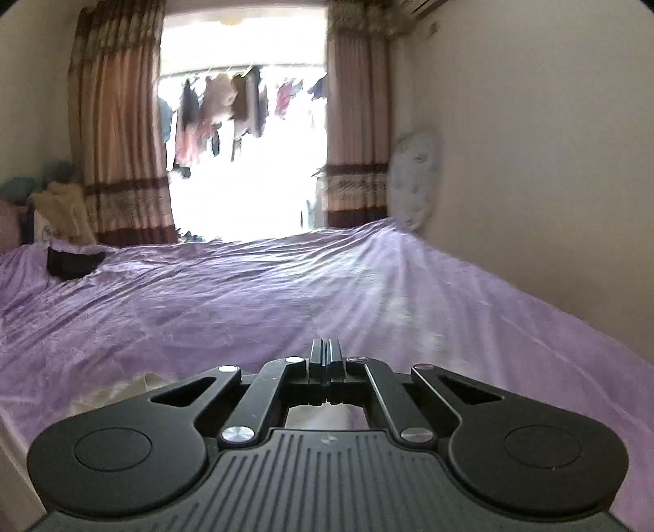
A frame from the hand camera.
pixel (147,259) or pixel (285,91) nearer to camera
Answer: pixel (147,259)
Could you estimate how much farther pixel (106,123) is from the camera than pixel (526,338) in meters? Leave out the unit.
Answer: 0.86
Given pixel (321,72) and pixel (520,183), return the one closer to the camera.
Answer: pixel (520,183)
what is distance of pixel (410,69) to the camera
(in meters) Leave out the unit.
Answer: 1.79
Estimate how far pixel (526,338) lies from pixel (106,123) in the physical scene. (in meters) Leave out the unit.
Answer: 2.21
